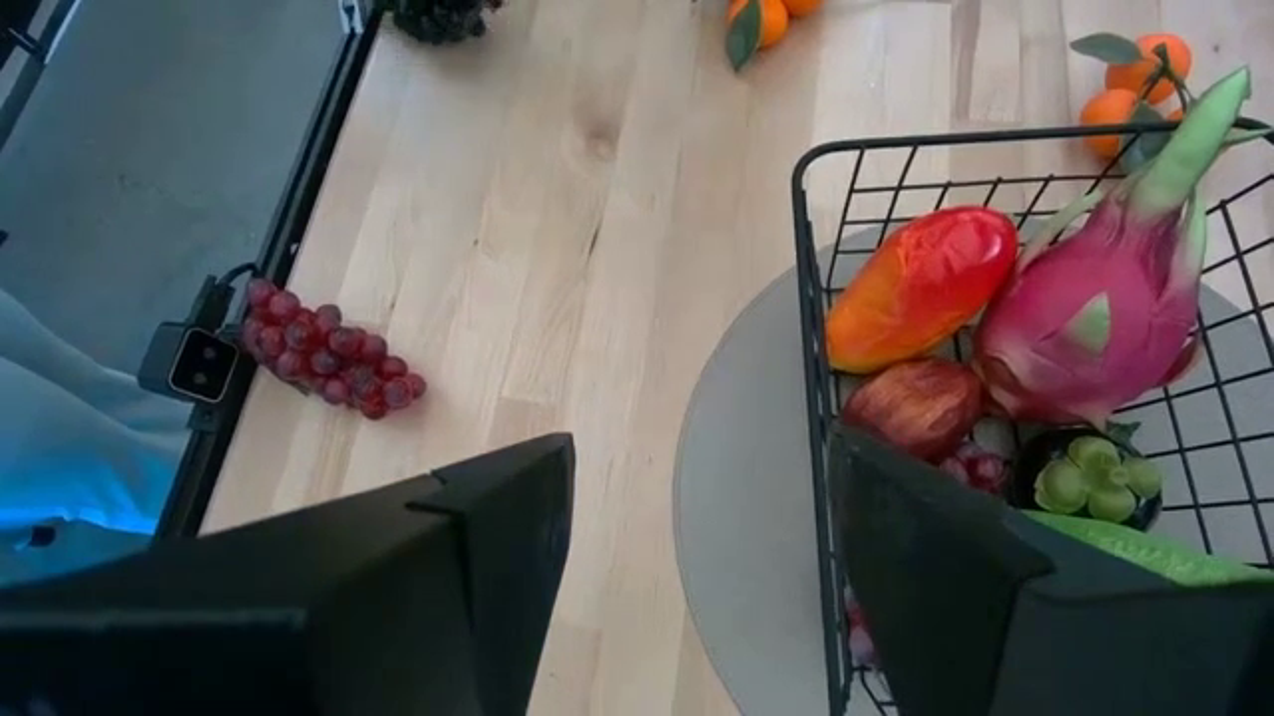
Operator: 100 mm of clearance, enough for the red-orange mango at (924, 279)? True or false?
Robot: True.
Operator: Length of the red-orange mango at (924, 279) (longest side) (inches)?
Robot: 4.5 in.
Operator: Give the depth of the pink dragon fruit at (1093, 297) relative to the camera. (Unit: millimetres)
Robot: 293 mm.
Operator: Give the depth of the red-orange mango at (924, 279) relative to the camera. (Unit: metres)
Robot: 0.327 m.
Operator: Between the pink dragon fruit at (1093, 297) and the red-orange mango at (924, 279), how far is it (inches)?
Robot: 2.9 in.
